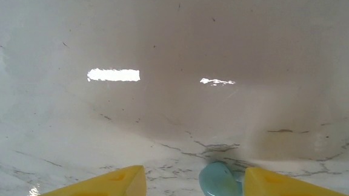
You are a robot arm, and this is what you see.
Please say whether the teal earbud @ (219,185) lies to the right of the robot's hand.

Yep.

